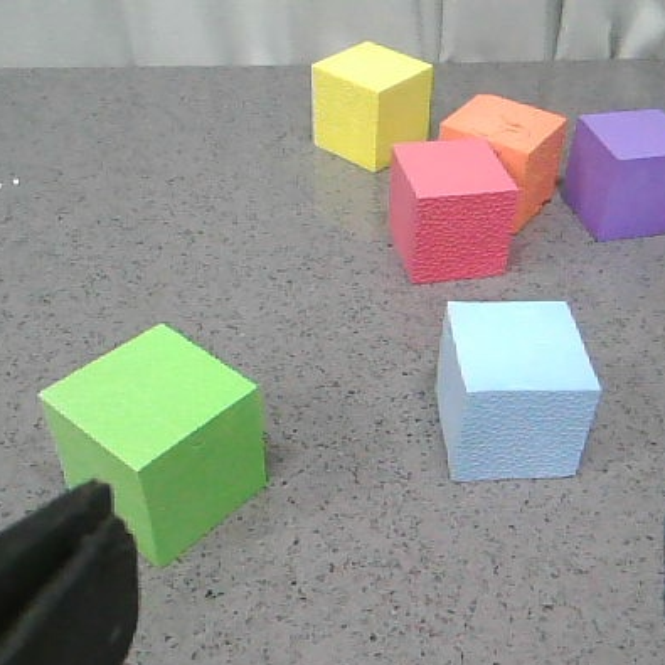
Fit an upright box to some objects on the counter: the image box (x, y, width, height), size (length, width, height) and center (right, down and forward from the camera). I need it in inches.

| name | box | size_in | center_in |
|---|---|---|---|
| light blue cube | [436, 301, 165, 180] | [2.4, 2.3, 2.3] | [3.2, 1.2, 14.9] |

